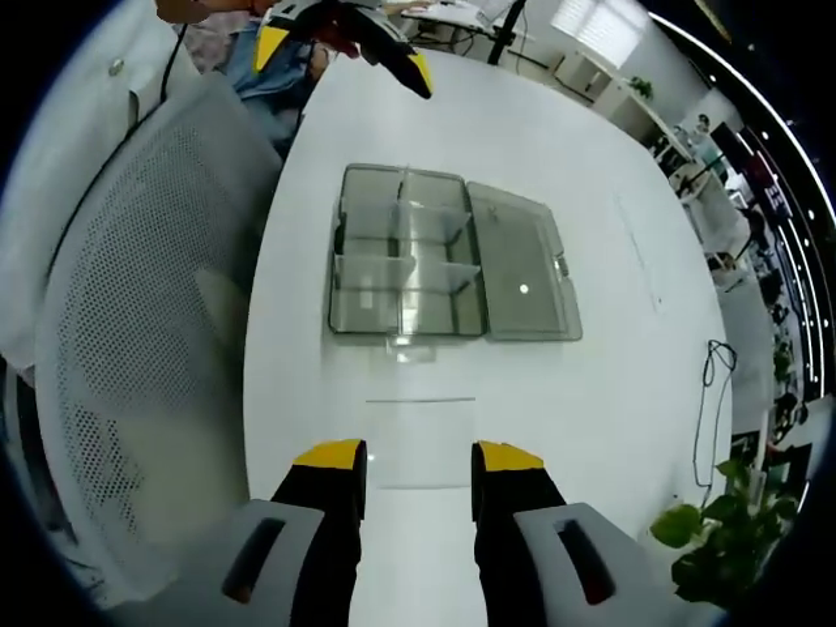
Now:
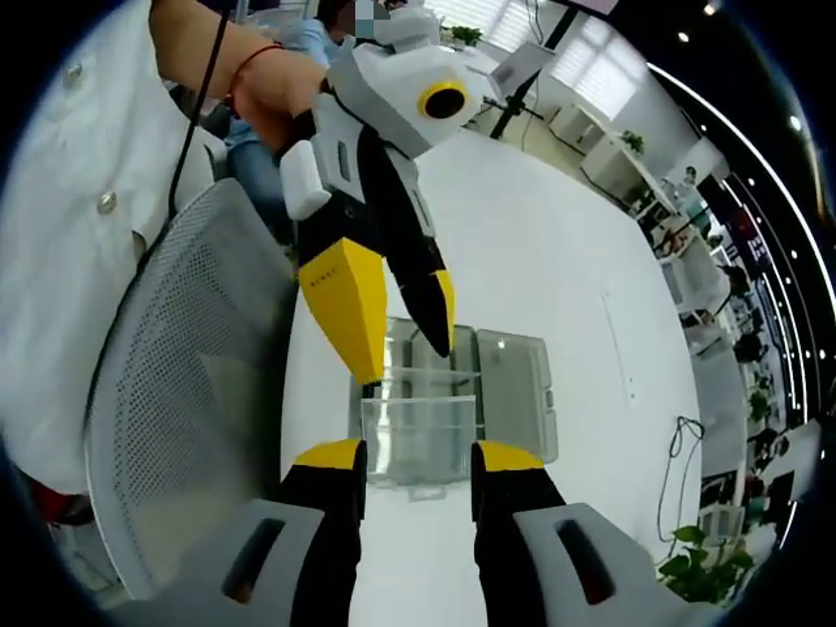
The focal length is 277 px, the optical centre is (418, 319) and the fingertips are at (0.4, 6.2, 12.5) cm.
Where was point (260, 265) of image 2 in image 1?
[242, 147]
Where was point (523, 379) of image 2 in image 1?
[528, 242]
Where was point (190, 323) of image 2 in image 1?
[168, 189]
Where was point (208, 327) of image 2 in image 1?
[186, 196]
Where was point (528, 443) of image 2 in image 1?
[542, 315]
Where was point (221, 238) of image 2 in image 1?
[204, 117]
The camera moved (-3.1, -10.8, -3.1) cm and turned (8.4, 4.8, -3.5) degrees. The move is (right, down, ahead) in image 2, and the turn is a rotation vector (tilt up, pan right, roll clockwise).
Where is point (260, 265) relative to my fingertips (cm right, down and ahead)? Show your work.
Same point in image 1: (242, 147)
Lens distortion: too large to triangulate
Depth by eye ~ 24.5 cm
Right of the camera ~ -16.1 cm
Down from the camera ~ -5.5 cm
Offset = (right, down, depth) - fingertips = (-16.1, -5.5, 24.5) - (0.4, 6.2, 12.5) = (-16.5, -11.7, 12.0) cm
Between the fingers? no
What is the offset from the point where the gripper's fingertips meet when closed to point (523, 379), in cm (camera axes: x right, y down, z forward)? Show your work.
Same point in image 1: (528, 242)
Lens distortion: too large to triangulate
Depth by eye ~ 31.9 cm
Right of the camera ~ 12.9 cm
Down from the camera ~ 7.4 cm
Offset = (right, down, depth) - fingertips = (12.9, 7.4, 31.9) - (0.4, 6.2, 12.5) = (12.5, 1.2, 19.4) cm
Between the fingers? no
